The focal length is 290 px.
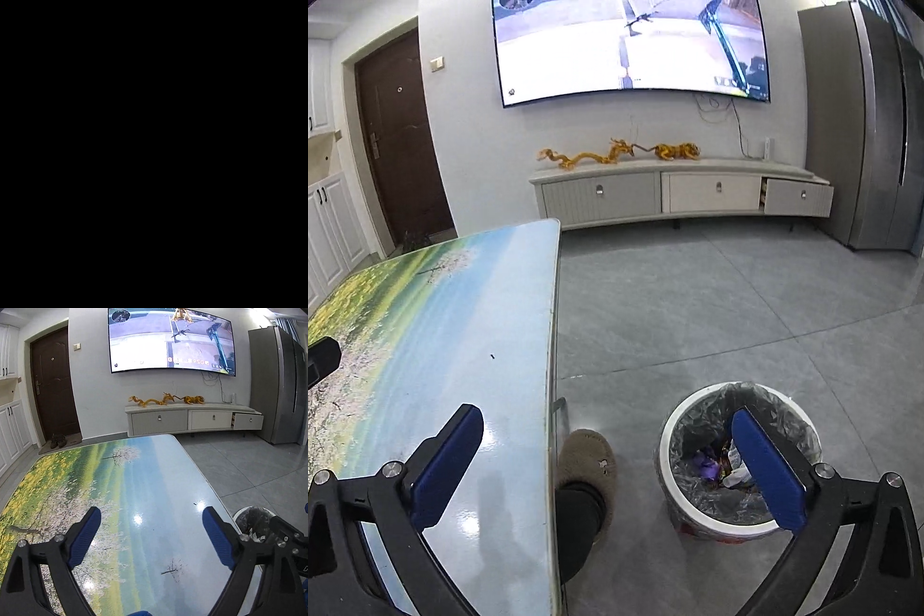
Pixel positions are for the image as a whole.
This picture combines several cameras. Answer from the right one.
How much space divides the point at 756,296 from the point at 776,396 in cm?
76.3

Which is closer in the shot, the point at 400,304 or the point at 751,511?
the point at 751,511

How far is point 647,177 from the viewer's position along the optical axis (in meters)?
1.348

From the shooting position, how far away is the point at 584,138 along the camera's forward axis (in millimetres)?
1427

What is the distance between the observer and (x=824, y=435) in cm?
56.6

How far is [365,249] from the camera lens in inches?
73.44

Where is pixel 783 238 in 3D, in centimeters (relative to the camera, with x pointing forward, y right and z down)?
(151.4, 99.6, -42.4)

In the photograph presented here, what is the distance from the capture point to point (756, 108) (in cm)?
137.7

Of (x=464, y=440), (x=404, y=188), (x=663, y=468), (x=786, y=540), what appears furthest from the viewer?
(x=404, y=188)

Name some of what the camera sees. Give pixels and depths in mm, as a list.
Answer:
- collected trash (720, 466): 414 mm
- grey tiled floor (743, 309): 1015 mm

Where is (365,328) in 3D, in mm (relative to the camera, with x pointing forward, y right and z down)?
(324, -380, 25)

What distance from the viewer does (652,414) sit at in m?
0.704

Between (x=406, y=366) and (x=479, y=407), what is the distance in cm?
12.4

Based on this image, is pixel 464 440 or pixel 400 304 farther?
pixel 400 304

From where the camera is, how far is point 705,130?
145.9cm

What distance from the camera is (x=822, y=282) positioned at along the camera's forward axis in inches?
44.77

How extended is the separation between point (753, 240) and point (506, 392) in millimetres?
1603

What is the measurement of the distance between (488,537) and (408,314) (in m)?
0.331
